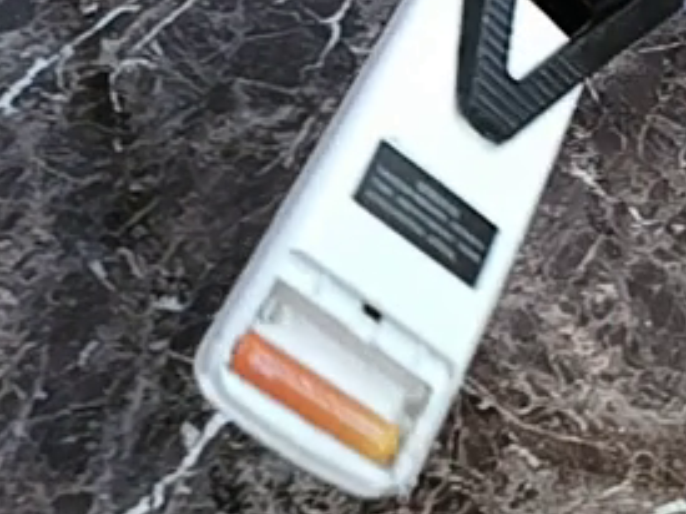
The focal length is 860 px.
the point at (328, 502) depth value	14 inches
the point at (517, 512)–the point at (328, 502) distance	3 inches
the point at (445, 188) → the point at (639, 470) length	9 inches
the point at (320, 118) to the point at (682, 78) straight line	10 inches
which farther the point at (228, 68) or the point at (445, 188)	The point at (228, 68)
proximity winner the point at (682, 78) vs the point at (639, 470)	The point at (639, 470)
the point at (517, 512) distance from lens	13 inches
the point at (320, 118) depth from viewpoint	20 inches
